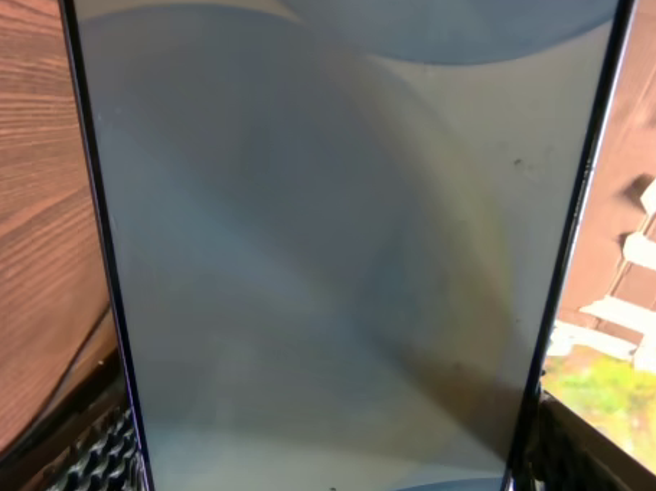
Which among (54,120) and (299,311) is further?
(54,120)

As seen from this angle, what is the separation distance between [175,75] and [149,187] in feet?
0.06

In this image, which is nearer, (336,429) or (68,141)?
(336,429)

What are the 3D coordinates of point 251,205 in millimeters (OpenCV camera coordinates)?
(-12, -6, 74)

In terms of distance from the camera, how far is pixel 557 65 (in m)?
0.07

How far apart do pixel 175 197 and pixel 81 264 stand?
1.199 ft

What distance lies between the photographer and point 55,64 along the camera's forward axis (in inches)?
11.55

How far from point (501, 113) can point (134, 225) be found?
59 millimetres

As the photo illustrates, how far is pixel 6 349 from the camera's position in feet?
1.05

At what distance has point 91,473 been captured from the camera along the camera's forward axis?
77 mm

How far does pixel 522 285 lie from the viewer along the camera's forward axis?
0.08m

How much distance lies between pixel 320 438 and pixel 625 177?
3.230ft

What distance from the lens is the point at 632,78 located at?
32.70 inches

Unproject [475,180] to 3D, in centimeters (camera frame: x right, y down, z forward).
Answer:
(2.2, -1.0, 7.3)

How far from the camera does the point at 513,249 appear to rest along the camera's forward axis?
0.08 metres

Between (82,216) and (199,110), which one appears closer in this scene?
(199,110)

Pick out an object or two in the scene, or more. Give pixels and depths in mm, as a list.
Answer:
- phone (338, 249): 77 mm

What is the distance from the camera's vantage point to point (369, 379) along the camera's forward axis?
87mm
